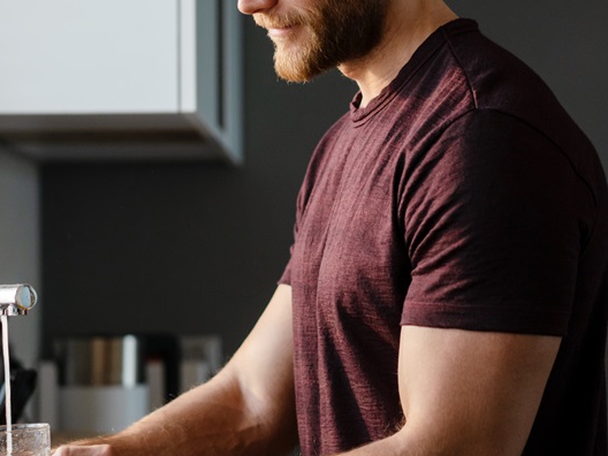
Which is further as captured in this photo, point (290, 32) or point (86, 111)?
point (86, 111)

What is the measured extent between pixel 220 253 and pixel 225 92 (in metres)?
0.51

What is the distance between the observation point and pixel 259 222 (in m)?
2.62

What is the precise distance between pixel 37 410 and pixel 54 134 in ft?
1.89

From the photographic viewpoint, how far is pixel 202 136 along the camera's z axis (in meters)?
2.16

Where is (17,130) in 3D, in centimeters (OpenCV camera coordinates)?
(-44, -15, 194)

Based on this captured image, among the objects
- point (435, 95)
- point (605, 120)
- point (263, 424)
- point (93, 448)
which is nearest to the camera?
point (93, 448)

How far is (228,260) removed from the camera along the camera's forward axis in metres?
2.62

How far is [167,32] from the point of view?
167 cm

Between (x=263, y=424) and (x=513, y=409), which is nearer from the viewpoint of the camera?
(x=513, y=409)

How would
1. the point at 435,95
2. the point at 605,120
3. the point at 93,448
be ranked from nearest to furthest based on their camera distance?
the point at 93,448, the point at 435,95, the point at 605,120

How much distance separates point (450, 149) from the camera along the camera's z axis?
42.9 inches

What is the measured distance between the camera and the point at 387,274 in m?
1.15

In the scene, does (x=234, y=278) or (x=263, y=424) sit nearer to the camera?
(x=263, y=424)

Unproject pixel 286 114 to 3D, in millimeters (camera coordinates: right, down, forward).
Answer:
(-37, -239, 2623)

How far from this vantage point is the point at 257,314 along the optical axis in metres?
2.60

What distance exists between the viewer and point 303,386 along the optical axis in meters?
1.32

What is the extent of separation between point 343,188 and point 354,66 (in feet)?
0.48

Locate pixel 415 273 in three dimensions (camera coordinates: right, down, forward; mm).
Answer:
(97, 40, 1090)

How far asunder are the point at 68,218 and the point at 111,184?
0.37 feet

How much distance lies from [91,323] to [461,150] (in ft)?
5.46

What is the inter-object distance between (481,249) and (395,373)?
210 millimetres

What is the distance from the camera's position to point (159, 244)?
2620 mm
